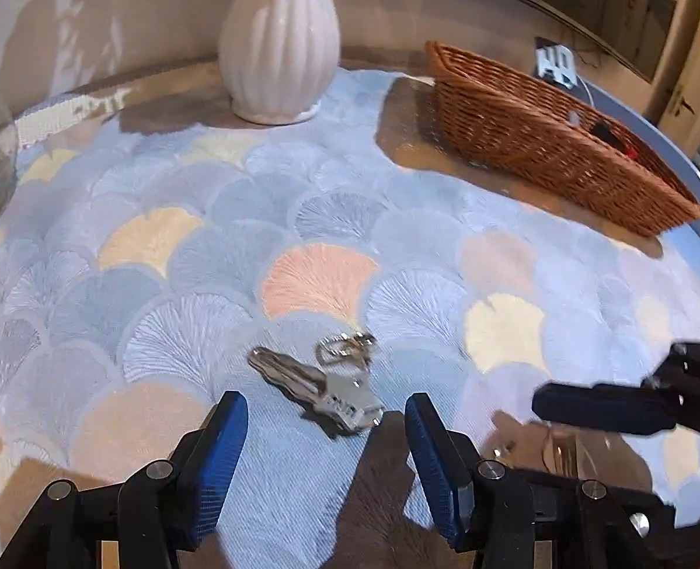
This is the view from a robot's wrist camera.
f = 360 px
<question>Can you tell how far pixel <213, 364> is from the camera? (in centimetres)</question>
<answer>Around 13.1 centimetres.</answer>
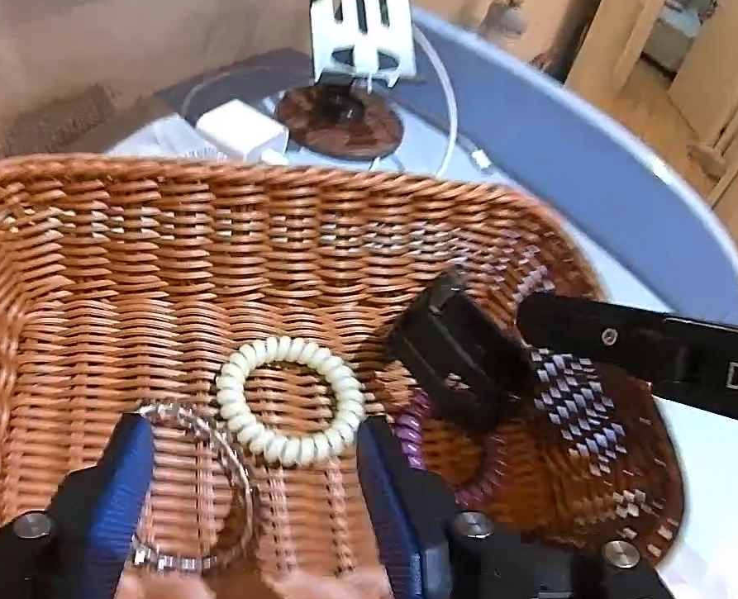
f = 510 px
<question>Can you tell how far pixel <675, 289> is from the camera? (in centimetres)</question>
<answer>Around 34.9 centimetres.</answer>
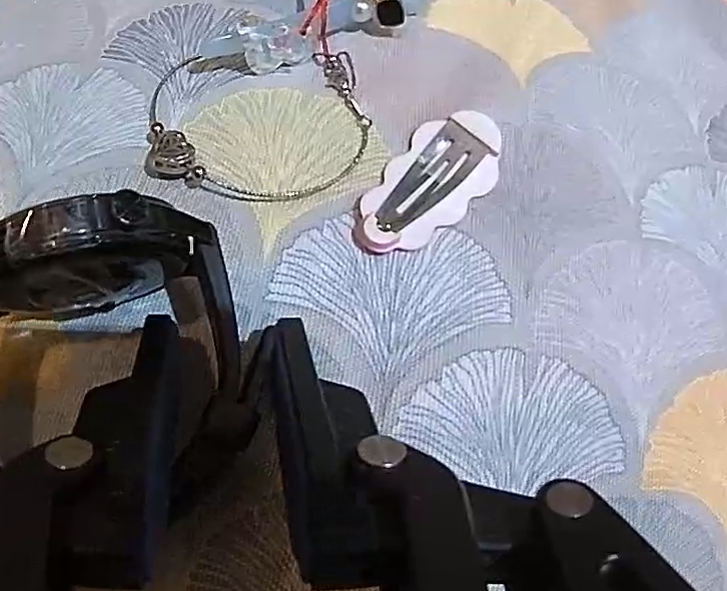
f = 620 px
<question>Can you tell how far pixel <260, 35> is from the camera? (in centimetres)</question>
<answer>Around 17.4 centimetres.</answer>
